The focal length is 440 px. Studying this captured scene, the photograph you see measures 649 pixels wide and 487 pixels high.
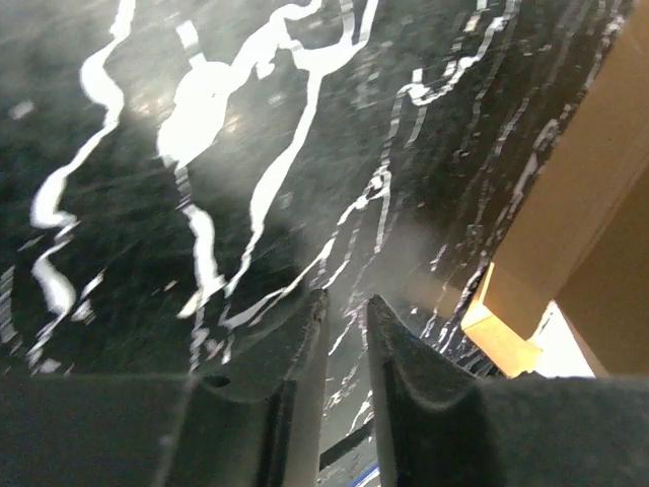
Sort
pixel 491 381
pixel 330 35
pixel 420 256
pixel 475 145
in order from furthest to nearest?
pixel 420 256
pixel 475 145
pixel 330 35
pixel 491 381

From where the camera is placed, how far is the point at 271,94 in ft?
0.315

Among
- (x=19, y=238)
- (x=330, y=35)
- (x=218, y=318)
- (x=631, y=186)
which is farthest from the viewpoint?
(x=631, y=186)

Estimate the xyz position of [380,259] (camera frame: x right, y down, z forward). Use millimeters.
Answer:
(23, 6, 176)

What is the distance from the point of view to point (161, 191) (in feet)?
0.296

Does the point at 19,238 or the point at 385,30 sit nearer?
the point at 19,238

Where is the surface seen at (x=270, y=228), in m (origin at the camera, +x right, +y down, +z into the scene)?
(-0.014, -0.004, 0.119)

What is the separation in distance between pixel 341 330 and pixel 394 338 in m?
0.088

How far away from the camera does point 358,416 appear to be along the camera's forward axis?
0.879ft

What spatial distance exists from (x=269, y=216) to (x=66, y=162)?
51 mm

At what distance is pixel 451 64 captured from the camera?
0.137 meters

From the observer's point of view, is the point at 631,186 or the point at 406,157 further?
the point at 631,186

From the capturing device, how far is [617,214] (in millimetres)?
242

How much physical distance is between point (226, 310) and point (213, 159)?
47 mm

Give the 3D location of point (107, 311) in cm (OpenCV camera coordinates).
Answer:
(-4.6, 1.5, 9.7)

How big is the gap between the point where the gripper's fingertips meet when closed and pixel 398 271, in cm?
5.2

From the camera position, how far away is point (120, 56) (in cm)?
7.2

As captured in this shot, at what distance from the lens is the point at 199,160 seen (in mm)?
92

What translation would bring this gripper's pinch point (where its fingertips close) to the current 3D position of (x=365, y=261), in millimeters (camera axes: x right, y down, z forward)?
(8, -12, 18)

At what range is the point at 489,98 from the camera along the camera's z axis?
0.167 meters

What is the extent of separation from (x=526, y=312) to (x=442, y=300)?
0.076 m

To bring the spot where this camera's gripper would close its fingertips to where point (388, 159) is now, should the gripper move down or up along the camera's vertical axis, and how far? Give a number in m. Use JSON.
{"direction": "up", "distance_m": 0.046}

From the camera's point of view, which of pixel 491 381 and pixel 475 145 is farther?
pixel 475 145

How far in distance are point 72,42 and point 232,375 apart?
5.8cm

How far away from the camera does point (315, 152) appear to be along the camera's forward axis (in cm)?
11.6

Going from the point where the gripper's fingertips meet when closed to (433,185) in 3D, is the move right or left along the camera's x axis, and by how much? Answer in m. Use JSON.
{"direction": "right", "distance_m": 0.036}

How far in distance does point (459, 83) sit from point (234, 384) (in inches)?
4.84
